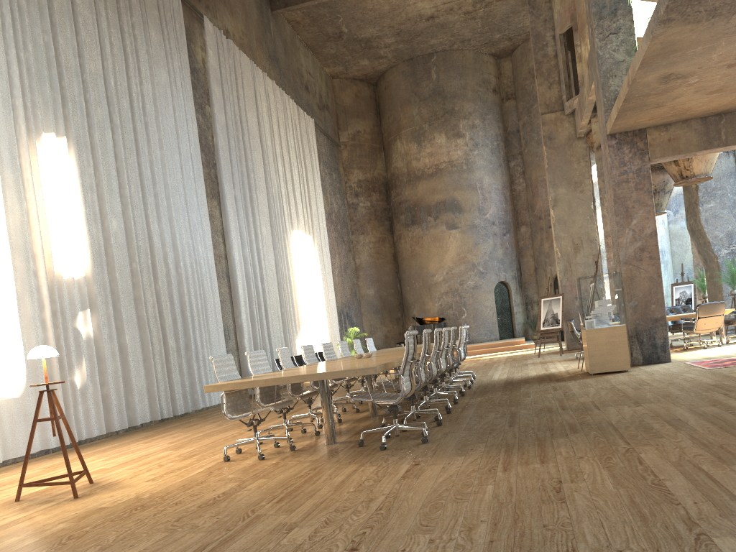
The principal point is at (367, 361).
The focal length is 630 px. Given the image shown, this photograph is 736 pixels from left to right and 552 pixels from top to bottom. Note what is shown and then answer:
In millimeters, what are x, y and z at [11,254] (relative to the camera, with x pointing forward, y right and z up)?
(8005, -4514, 1351)

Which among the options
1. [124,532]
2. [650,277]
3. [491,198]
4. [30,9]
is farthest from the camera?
[491,198]

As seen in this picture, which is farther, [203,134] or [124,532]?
[203,134]

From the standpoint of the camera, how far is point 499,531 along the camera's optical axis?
3021mm

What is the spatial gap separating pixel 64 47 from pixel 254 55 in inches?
349

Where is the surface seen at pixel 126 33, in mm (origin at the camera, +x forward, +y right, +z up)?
(11036, -4226, 5730)

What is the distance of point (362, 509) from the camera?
3711 millimetres

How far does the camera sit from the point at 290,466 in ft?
17.6

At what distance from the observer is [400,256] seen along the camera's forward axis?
26141 mm

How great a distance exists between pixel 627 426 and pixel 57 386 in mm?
7107

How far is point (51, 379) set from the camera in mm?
8455

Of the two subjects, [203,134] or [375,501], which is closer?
[375,501]

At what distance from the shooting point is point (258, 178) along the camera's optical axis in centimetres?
1618

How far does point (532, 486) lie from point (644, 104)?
24.7 ft

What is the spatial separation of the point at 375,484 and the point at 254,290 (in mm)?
11406

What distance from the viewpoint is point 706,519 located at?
9.30 feet

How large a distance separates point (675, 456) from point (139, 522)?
3.47 m

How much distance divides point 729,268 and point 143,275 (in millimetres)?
13460

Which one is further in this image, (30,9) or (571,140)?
(571,140)

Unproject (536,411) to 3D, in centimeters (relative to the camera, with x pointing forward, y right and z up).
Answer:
(679, 181, -54)

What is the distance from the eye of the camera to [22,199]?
8.29m

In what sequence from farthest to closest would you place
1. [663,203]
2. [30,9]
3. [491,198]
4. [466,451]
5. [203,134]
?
1. [491,198]
2. [663,203]
3. [203,134]
4. [30,9]
5. [466,451]

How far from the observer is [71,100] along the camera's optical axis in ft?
30.9
